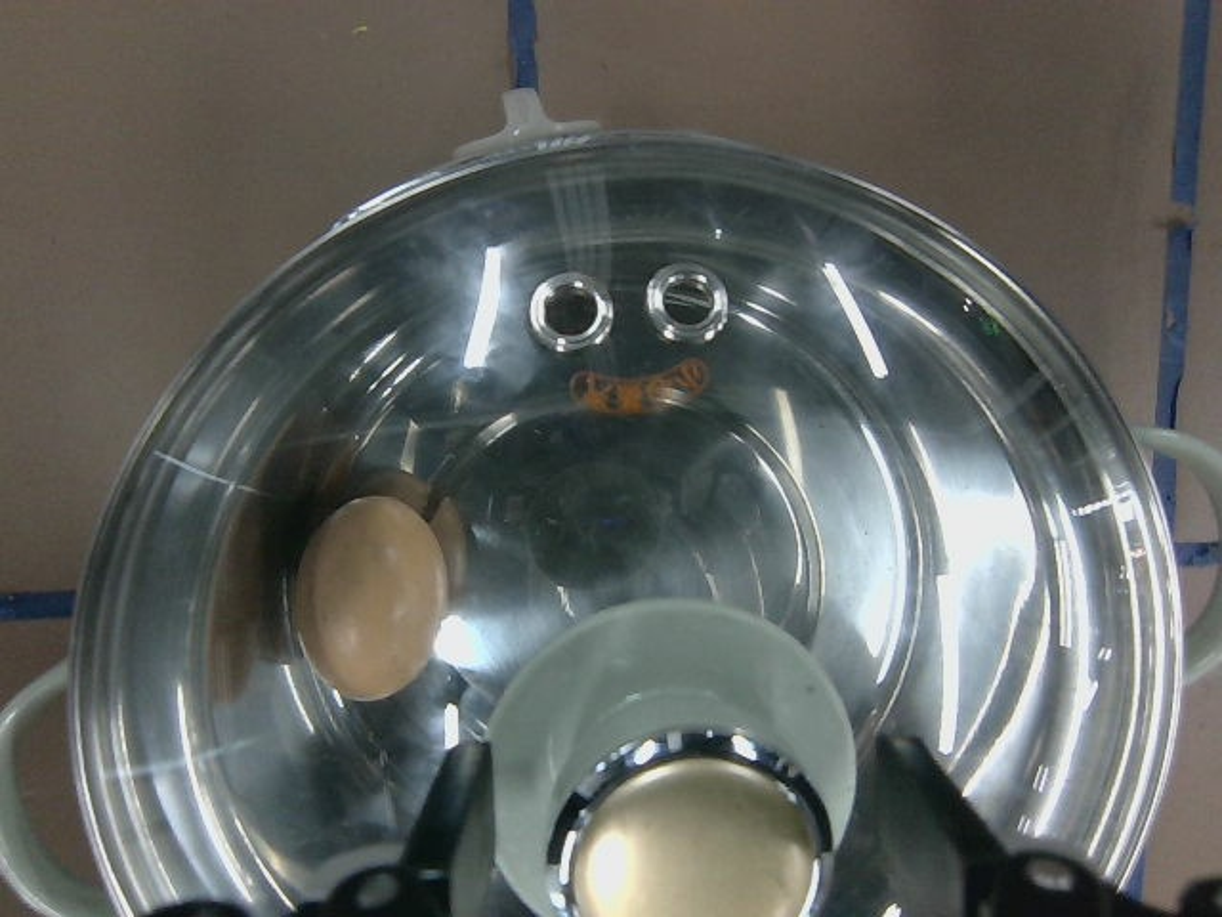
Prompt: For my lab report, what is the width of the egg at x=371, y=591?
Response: About 1.7 inches

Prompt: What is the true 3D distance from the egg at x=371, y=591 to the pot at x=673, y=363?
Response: About 4.4 inches

